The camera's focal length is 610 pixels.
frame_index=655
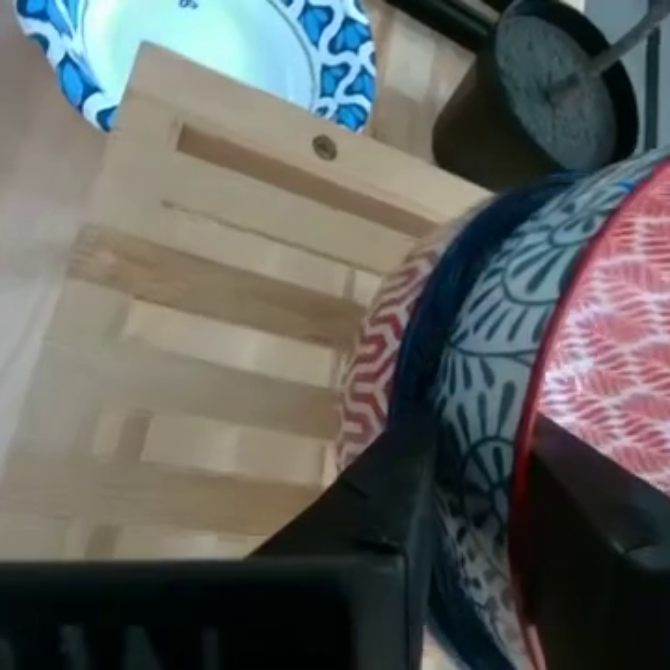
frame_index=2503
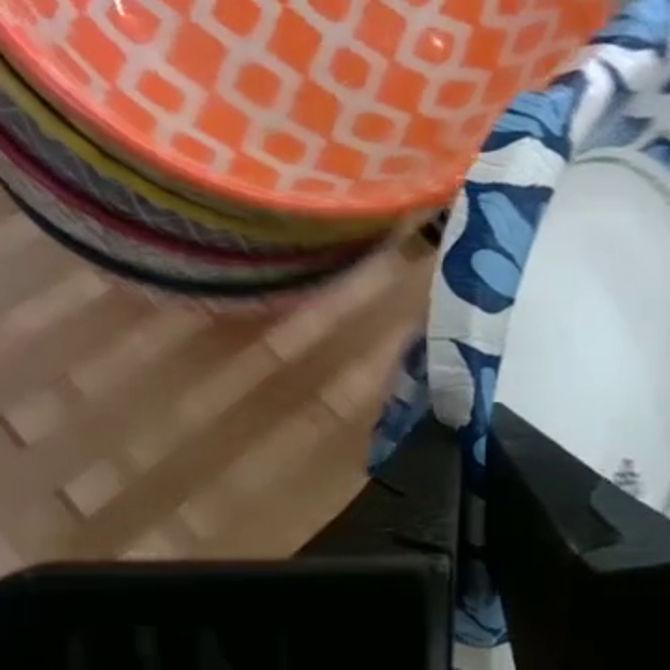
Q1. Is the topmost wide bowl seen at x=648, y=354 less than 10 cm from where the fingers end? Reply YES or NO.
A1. YES

